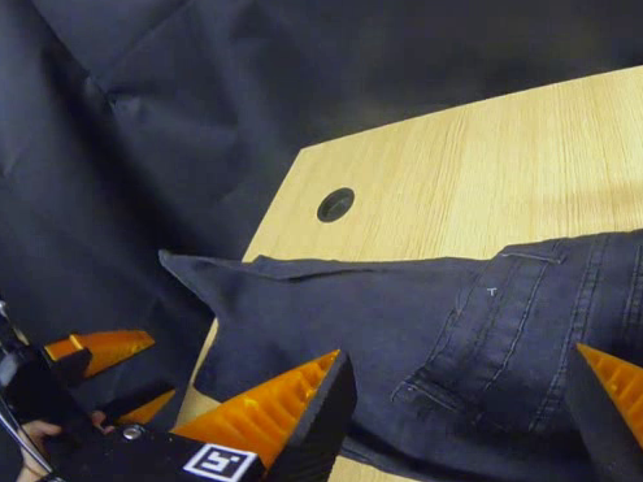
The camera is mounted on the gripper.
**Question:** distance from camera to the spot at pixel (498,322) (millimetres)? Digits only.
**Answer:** 245

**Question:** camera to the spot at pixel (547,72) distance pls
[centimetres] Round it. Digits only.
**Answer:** 41

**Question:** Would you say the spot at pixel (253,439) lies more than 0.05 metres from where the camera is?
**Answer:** yes

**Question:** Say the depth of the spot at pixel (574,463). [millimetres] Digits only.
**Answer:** 165

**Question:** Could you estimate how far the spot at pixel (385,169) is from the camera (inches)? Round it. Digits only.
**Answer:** 20

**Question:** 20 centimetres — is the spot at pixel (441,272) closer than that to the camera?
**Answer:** no

